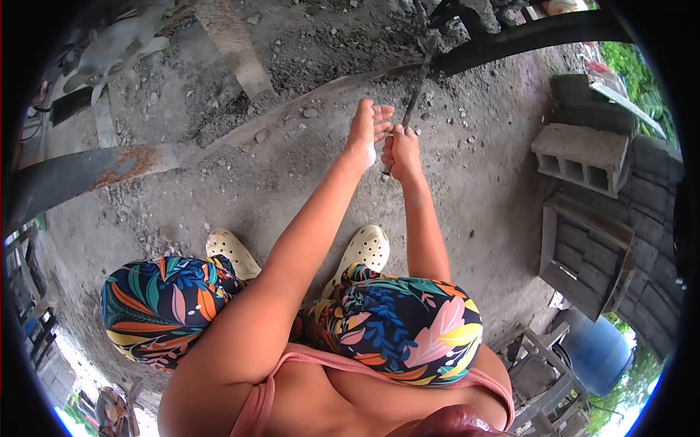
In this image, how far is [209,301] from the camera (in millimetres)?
207

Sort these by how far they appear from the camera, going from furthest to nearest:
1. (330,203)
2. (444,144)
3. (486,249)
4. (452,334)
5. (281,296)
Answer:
(486,249)
(444,144)
(330,203)
(281,296)
(452,334)

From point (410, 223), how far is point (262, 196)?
348 mm

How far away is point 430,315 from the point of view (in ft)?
0.623

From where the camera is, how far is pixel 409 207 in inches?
15.82

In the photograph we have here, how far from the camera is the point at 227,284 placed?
0.279 m

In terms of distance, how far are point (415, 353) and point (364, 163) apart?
0.269m

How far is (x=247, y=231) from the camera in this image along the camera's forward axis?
0.524 m

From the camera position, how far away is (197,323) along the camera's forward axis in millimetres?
187

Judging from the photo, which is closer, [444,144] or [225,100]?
[225,100]

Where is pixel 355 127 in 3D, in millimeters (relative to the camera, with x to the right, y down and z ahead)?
(10, -159, 318)

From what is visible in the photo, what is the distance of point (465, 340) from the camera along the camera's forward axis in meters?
0.171

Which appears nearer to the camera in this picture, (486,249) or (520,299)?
(486,249)

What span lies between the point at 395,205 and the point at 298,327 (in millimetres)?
367

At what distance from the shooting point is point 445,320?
0.181 m

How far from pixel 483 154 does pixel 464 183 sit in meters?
0.120

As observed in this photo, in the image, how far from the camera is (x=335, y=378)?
218 mm

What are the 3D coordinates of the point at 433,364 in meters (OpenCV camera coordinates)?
(0.077, 0.121, 0.167)

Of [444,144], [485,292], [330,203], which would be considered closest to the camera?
[330,203]

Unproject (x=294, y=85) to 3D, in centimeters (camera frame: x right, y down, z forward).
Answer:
(-11.7, -31.7, 40.1)

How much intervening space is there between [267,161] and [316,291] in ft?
1.179

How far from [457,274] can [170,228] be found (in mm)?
907

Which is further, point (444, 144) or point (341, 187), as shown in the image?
point (444, 144)
